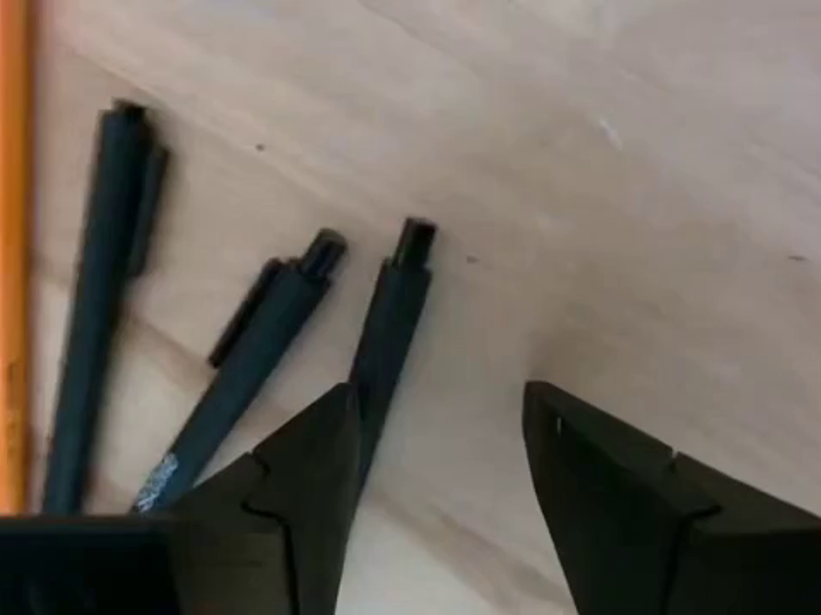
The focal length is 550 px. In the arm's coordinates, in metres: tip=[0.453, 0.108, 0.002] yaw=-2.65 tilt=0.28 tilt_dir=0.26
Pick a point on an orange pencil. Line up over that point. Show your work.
Orange pencil: at (4, 257)
Where the gripper would land: (443, 392)
Gap right in the picture: about -0.102 m
Gap up in the picture: about 0.023 m
Picture right, in the arm's axes = (cos(yaw), sin(yaw)) = (cos(-2.65), sin(-2.65)) = (-0.882, -0.472)
Picture up, in the arm's axes = (-sin(yaw), cos(yaw)) = (0.472, -0.882)
Move = gap right * picture right + gap up * picture up = -0.102 * (-0.882, -0.472) + 0.023 * (0.472, -0.882) = (0.101, 0.028) m
New position = tip + move = (0.453, 0.108) + (0.101, 0.028) = (0.554, 0.136) m
Distance to move = sqrt(0.101^2 + 0.028^2) = 0.105 m
Lined up before the move (within 0.02 m)? 0.105 >= 0.02, so no
